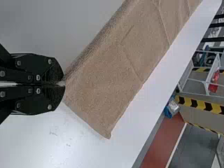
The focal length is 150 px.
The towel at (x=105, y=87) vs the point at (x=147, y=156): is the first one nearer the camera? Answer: Yep.
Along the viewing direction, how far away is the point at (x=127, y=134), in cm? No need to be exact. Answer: 45
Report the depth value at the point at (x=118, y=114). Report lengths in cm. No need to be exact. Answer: 41
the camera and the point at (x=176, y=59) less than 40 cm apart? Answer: Nope.
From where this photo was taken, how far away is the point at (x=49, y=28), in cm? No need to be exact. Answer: 28
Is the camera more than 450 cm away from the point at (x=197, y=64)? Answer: Nope.
